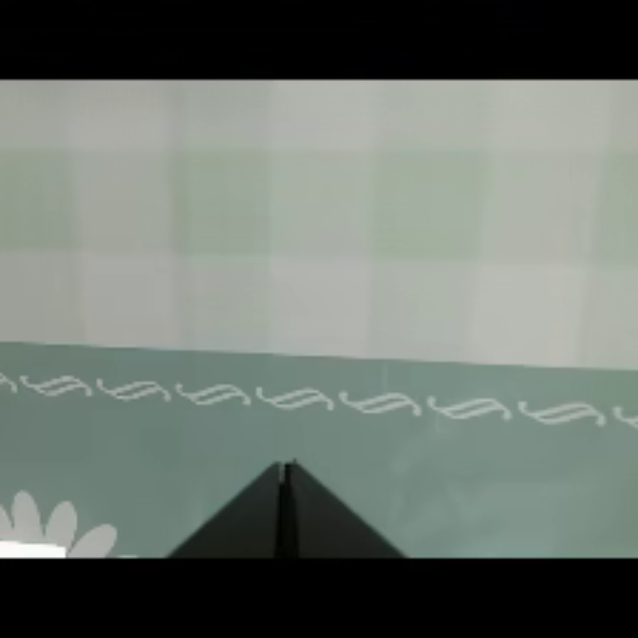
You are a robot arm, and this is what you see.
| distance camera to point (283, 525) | 0.18 metres |
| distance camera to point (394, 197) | 0.25 metres |
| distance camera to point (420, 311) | 0.26 metres |
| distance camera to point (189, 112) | 0.25 metres |
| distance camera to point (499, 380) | 0.27 metres |
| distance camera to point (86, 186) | 0.27 metres |
